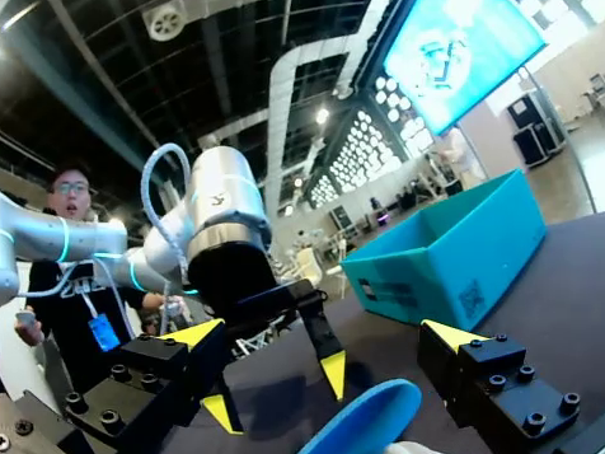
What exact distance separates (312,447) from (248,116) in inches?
250.47

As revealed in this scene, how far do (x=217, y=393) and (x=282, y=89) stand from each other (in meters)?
6.047

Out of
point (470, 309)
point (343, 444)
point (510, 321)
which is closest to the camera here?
point (343, 444)

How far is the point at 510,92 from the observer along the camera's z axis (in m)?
3.422

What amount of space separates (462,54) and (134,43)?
4627 millimetres

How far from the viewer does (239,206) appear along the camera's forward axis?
0.290 meters

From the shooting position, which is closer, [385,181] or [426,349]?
[426,349]

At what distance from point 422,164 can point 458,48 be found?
5278mm

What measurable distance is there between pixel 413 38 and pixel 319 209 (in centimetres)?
592.8

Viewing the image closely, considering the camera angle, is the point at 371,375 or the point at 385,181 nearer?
the point at 371,375

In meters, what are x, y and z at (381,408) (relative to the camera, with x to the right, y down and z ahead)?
(0.034, 0.082, 0.097)

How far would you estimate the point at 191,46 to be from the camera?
3.699 m

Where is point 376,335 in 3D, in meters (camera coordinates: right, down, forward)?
(0.139, 0.207, 0.467)

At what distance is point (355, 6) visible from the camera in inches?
155.91

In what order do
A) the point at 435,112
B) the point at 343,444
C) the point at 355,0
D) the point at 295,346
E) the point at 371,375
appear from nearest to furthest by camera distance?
the point at 343,444, the point at 371,375, the point at 295,346, the point at 435,112, the point at 355,0

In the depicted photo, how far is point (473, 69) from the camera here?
95.7cm

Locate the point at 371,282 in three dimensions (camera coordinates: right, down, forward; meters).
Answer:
(0.135, 0.110, 0.506)

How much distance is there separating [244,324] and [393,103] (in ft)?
21.911

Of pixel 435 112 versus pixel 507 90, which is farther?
pixel 507 90

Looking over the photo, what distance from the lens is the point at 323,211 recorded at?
706.4 centimetres

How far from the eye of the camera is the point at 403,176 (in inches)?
243.12

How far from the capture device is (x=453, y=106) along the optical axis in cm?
123.9

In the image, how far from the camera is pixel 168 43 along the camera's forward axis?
11.110ft
